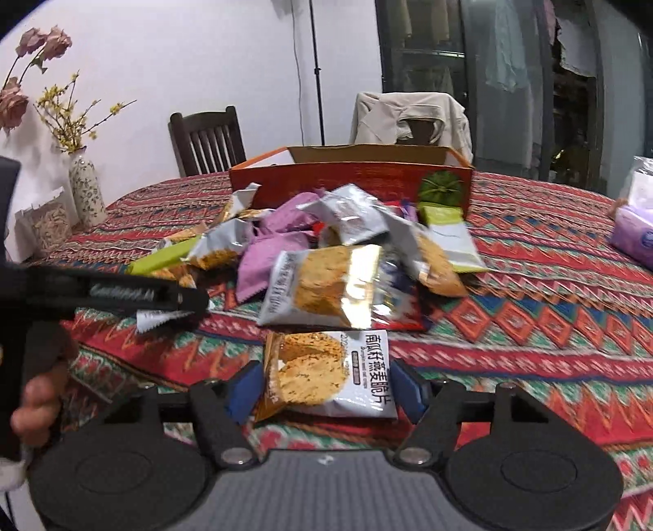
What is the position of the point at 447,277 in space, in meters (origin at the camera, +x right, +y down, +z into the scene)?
(0.086, -0.012, 0.204)

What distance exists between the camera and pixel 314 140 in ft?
5.738

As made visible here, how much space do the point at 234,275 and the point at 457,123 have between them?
47.94 inches

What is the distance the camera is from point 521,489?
3.9 cm

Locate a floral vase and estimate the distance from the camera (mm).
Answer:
(86, 192), 489 mm

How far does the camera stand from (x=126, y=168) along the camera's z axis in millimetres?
715

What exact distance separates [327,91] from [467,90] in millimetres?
920

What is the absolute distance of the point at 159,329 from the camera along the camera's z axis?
0.215 meters

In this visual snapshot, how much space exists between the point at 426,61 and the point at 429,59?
0.039 m

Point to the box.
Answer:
[351,180]

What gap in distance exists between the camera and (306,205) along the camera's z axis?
0.261 meters

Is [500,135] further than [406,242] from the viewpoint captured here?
Yes

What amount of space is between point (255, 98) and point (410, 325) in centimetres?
151.0

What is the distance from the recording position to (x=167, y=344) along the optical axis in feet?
0.655

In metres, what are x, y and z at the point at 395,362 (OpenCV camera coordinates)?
(0.030, 0.030, 0.128)

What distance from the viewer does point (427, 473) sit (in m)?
0.050

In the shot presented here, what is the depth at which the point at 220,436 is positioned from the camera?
6.2 centimetres

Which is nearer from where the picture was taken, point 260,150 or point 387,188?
point 387,188

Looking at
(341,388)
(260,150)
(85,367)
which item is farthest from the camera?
(260,150)

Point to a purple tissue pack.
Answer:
(637,237)

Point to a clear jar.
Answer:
(47, 225)
